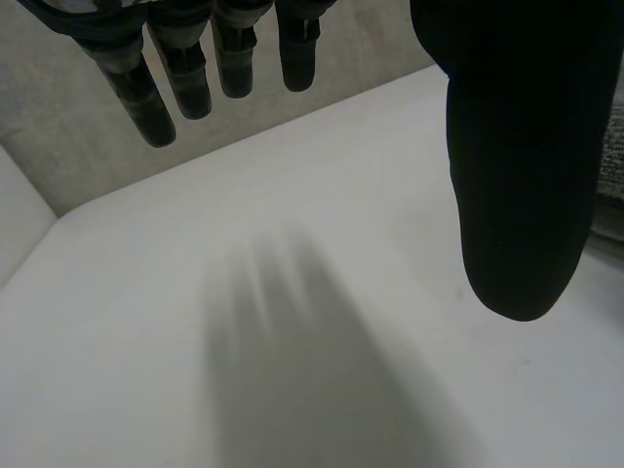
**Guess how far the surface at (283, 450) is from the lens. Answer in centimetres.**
Approx. 16.2 cm.

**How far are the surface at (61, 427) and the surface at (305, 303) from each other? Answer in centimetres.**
Approx. 15.7 cm.

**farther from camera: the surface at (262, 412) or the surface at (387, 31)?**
The surface at (387, 31).

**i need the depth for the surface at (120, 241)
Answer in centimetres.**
Approx. 43.1 cm.

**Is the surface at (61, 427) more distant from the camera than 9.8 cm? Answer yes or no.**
Yes.

